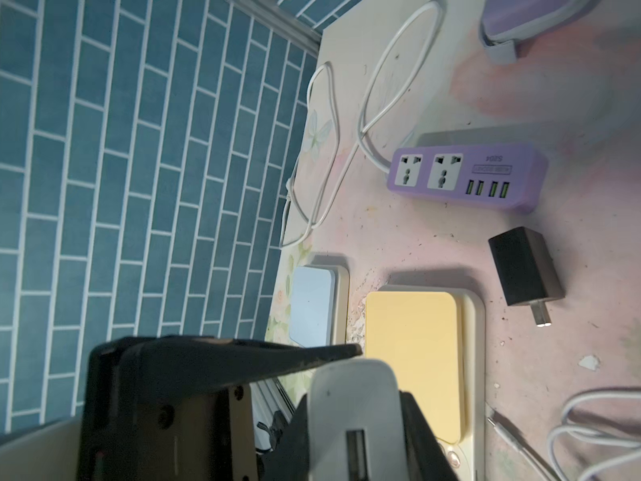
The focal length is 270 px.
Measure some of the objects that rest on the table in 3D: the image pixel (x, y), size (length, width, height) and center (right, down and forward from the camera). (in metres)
- black USB adapter: [527, 275]; [0.066, 0.031, 0.042]; [0.166, 0.028, 0.193] m
- purple power strip: [507, 176]; [0.154, 0.053, 0.031]; [0.141, -0.061, 0.269] m

